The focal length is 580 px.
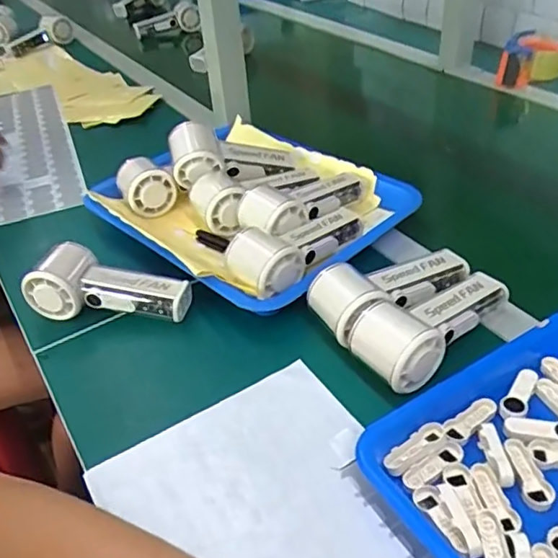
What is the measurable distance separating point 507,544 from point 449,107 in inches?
37.05

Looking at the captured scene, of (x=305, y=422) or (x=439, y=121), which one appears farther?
(x=439, y=121)

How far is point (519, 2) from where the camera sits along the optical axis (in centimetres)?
102.4

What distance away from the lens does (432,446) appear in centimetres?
41.6

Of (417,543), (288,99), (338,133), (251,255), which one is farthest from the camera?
(338,133)

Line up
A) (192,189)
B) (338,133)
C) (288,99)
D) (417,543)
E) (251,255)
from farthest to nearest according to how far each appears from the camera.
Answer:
(338,133), (288,99), (192,189), (251,255), (417,543)

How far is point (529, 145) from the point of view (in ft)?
3.41

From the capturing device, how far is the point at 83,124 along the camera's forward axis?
933 mm

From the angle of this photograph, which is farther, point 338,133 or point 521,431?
point 338,133

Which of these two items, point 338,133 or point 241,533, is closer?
point 241,533

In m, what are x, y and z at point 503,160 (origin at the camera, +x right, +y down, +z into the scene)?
(0.439, -0.232, 1.127)

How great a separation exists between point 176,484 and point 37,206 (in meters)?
0.48

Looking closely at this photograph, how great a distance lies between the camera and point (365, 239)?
0.59 m

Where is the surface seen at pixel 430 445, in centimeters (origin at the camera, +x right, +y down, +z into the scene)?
(10.9, 12.0, 41.5)

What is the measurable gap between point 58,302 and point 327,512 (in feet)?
1.04

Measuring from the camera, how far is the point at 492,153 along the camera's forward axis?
3.729 feet

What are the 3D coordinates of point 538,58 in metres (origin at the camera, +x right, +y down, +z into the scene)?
(0.435, -0.370, 0.967)

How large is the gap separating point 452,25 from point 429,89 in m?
0.13

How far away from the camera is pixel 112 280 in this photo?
558 mm

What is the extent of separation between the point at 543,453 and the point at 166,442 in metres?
0.28

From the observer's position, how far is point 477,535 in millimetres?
357

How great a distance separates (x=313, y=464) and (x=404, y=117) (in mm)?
1016

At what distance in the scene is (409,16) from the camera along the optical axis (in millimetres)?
1277
